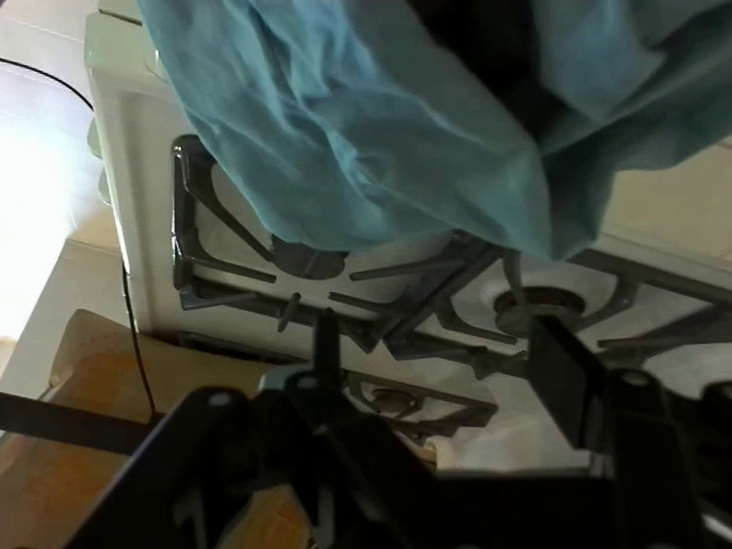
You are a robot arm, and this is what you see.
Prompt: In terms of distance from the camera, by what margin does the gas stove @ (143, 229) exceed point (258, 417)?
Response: 0.347 m

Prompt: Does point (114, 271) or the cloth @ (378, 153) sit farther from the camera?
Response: Point (114, 271)

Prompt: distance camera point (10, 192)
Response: 2.018 m

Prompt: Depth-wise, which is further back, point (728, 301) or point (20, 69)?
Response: Point (20, 69)

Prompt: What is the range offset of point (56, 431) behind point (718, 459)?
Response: 0.312 m

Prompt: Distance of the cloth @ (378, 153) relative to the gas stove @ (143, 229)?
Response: 0.325 m

